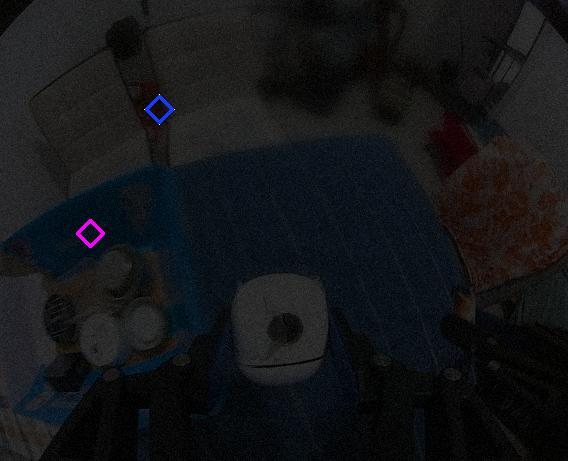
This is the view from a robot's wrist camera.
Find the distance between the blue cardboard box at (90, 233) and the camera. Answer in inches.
Roughly 9.8 inches from the viewpoint.

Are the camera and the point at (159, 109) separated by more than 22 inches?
Yes

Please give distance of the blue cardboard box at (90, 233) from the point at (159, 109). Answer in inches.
My estimate is 57.2 inches.

